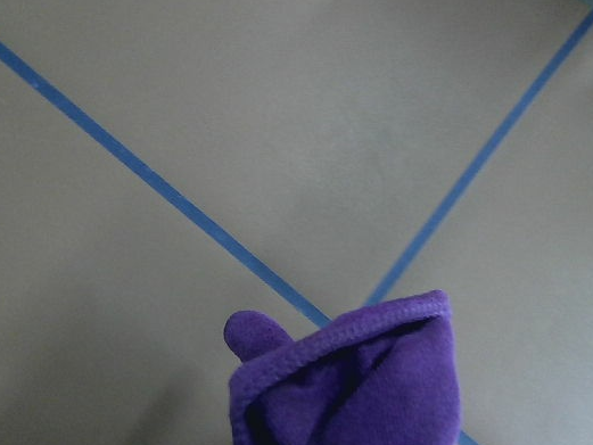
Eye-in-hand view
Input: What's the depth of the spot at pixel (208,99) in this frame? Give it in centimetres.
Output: That's 40.3 centimetres.
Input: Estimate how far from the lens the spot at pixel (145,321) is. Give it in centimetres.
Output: About 36.0 centimetres.
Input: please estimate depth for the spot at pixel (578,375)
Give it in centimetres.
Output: It's 42.2 centimetres away.
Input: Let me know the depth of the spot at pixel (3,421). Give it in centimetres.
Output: Depth: 33.0 centimetres.
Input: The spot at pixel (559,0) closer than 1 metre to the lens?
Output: yes
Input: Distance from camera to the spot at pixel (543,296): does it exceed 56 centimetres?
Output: no
